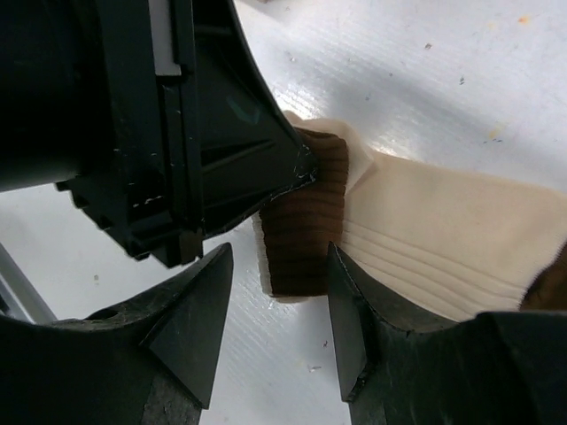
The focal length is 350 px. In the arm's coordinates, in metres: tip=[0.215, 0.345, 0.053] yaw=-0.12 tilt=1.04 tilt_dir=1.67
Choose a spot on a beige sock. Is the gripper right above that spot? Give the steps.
Beige sock: pixel (459, 241)
Where the gripper would land: (278, 253)
Error right in the image ≈ 0.075 m
Error up in the image ≈ 0.006 m
Image right, in the arm's axes = (cos(yaw), sin(yaw)) = (cos(-0.12), sin(-0.12)) = (0.993, -0.120)
Image up, in the arm's axes = (-sin(yaw), cos(yaw)) = (0.120, 0.993)
Move = error right × image right + error up × image up = 0.075 × (0.993, -0.120) + 0.006 × (0.120, 0.993) = (0.075, -0.003) m
Target = tip + move = (0.215, 0.345) + (0.075, -0.003) = (0.290, 0.342) m
Distance to move = √(0.075² + (-0.003)²) = 0.075 m
Lined up (within 0.02 m)? 0.075 ≥ 0.02, so no
